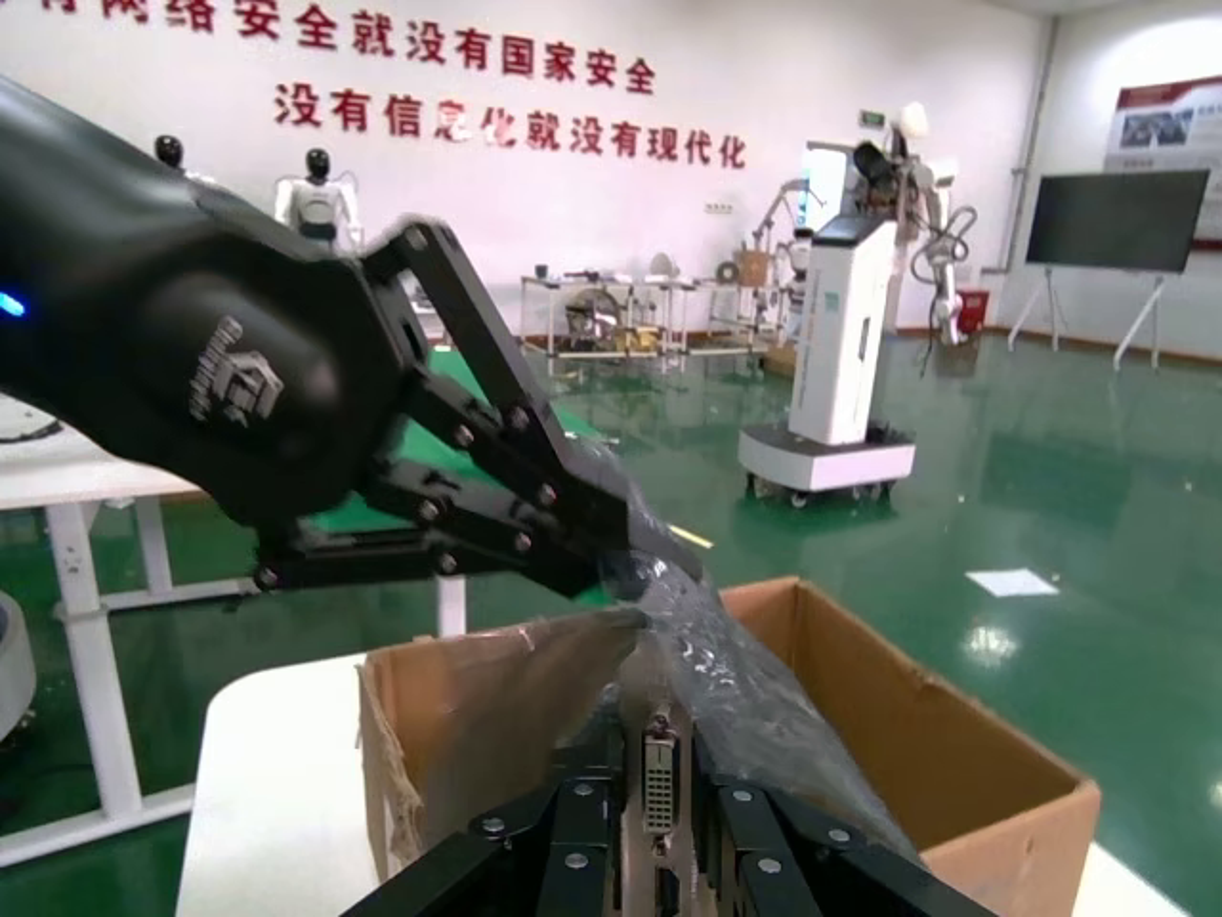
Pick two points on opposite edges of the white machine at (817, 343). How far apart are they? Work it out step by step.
Physical size ≈ 96.2 cm
Edge pixels: (809, 253), (830, 489)
Size in the image = sqrt((830 - 809)^2 + (489 - 253)^2) = 237 px
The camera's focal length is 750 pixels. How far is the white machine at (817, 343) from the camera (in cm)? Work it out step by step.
Depth = focal length * physical size / size in the image = 750 * 96.2 / 237 = 304.4 cm
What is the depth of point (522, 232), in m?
5.57
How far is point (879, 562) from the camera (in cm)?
266.3
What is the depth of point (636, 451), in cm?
387.0
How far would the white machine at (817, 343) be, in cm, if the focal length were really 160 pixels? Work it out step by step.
Depth = focal length * physical size / size in the image = 160 * 96.2 / 237 = 64.9 cm
